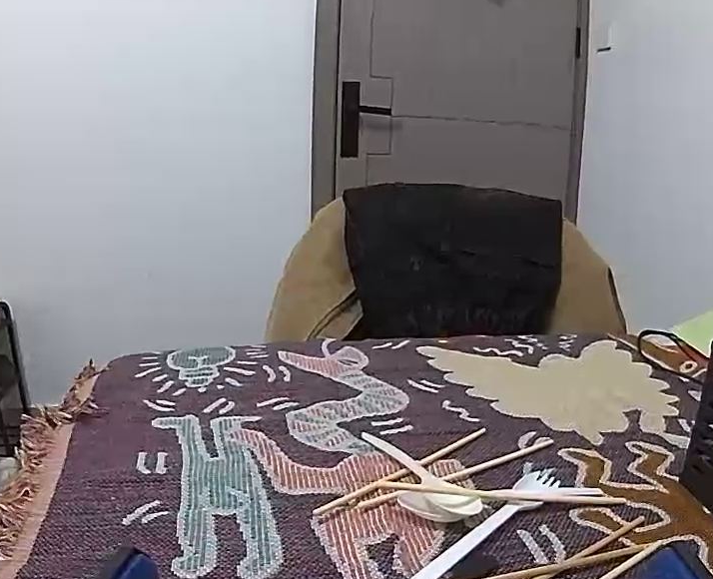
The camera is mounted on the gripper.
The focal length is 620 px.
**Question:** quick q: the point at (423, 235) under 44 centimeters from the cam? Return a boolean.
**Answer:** false

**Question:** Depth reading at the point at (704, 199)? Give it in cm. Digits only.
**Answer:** 132

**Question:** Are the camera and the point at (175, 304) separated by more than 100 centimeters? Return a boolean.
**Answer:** true

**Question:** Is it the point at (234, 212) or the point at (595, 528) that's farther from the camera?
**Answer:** point at (234, 212)

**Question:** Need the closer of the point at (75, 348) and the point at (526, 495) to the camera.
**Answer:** point at (526, 495)

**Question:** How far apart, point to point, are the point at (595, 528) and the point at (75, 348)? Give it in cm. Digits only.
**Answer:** 188

